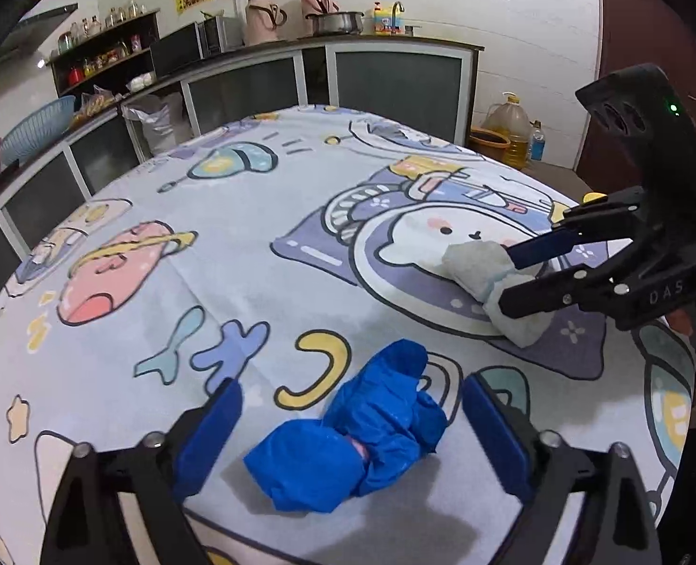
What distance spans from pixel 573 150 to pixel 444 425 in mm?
2437

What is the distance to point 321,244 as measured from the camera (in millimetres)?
223

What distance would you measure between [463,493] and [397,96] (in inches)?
52.82

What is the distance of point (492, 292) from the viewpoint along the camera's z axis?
155mm

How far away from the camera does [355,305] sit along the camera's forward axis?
0.179 m

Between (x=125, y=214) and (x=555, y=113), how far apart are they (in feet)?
7.616

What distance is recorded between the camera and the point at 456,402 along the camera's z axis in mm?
129

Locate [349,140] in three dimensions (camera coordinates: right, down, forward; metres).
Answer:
(0.002, -0.205, 0.384)

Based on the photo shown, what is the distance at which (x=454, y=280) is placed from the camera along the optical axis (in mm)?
190

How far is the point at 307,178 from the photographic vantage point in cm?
30.4

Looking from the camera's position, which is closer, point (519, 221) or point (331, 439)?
point (331, 439)

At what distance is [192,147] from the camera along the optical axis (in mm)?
445

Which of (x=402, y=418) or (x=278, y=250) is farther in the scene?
(x=278, y=250)

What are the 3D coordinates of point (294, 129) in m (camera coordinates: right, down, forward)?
(-0.092, -0.263, 0.442)

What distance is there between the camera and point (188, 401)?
135 mm

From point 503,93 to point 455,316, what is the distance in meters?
1.970

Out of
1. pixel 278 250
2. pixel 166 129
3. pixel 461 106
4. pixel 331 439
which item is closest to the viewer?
pixel 331 439

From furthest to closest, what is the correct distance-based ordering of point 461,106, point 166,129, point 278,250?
point 166,129 → point 461,106 → point 278,250

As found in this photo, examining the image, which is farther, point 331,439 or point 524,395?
point 524,395

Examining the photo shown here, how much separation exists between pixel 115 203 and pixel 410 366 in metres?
0.474

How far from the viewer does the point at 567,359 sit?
138 millimetres

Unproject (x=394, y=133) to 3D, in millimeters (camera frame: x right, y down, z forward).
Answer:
(70, -232, 403)

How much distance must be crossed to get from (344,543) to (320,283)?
154 mm
